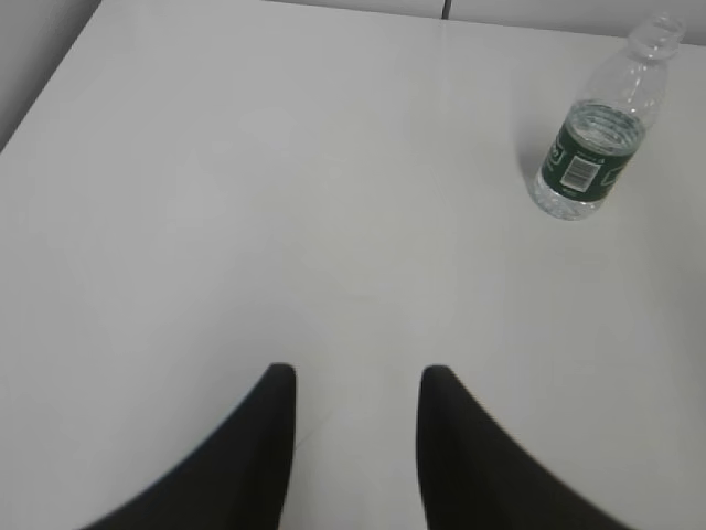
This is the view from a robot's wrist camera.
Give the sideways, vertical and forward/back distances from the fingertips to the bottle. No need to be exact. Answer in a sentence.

The move is 184 mm right, 22 mm up and 305 mm forward.

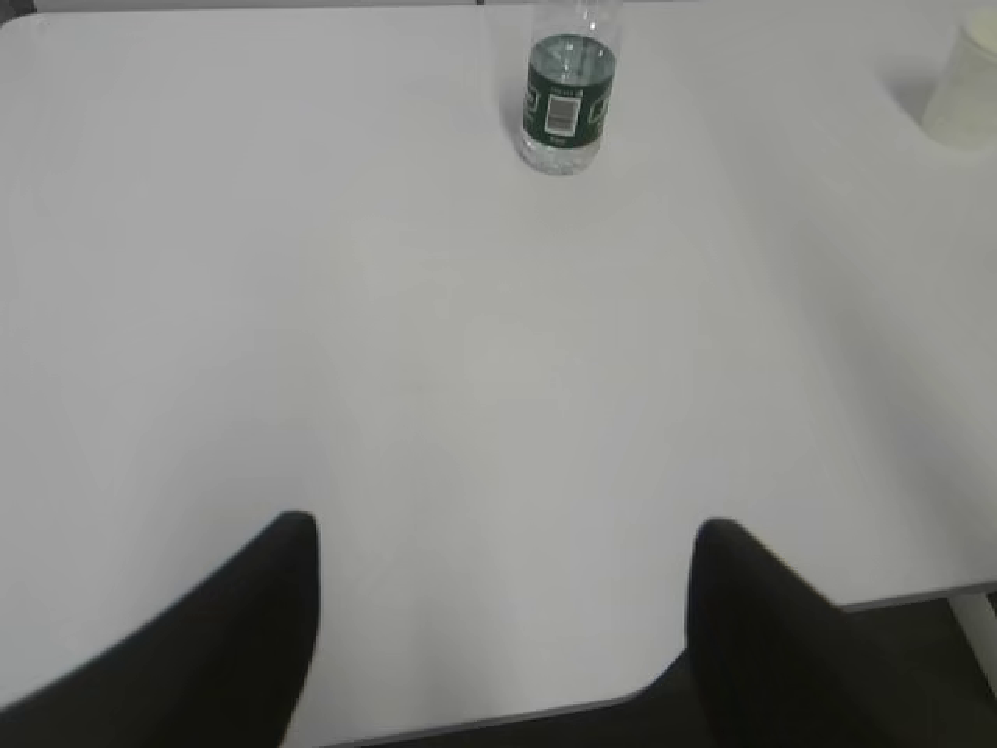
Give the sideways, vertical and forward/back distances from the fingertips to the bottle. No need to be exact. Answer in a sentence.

The move is 44 mm right, 85 mm up and 421 mm forward.

